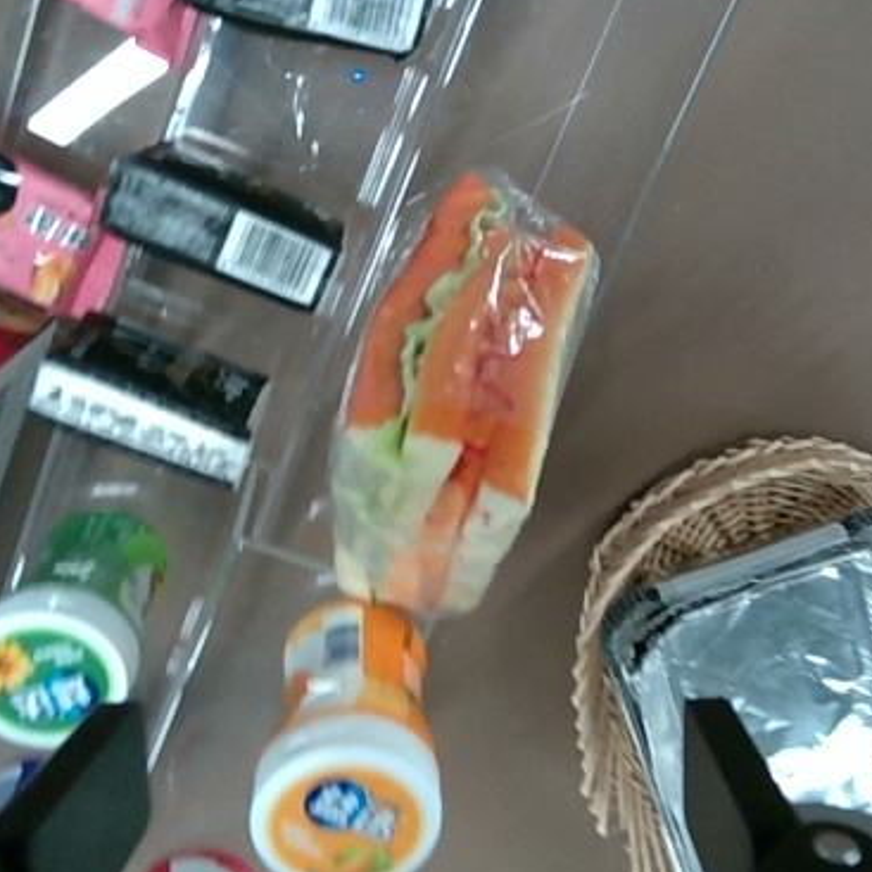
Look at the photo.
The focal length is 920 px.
sideways move to the orange-lidded cup (cm; use signs: + is right) = -3
sideways move to the foil container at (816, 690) (cm; count right as positive) = 19
fingertip distance (the sandwich) (cm) = 8
fingertips to the foil container along approach axis (cm) = 32
EE vertical move in image to aim at the orange-lidded cup = down
